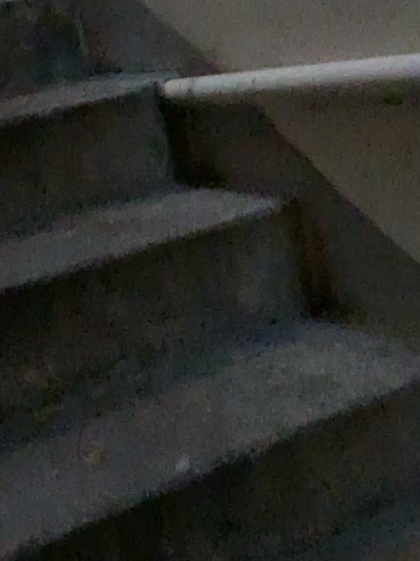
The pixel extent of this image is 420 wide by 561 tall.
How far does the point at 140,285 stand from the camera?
149cm

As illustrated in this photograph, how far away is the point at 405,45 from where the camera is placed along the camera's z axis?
4.40 feet

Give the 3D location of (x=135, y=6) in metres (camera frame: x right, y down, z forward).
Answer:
(-0.13, -0.49, 1.90)

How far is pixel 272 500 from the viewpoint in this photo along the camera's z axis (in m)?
1.26

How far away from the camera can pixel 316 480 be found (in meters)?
1.29

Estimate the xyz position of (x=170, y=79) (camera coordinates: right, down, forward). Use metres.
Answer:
(-0.07, -0.33, 1.73)

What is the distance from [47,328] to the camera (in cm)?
141

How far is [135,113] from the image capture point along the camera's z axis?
180 cm

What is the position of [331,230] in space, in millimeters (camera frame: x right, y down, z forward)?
(185, -74, 1604)

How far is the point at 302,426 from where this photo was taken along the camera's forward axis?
4.16 ft

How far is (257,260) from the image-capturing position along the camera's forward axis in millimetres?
1595

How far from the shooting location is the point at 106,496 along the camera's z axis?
1153 mm
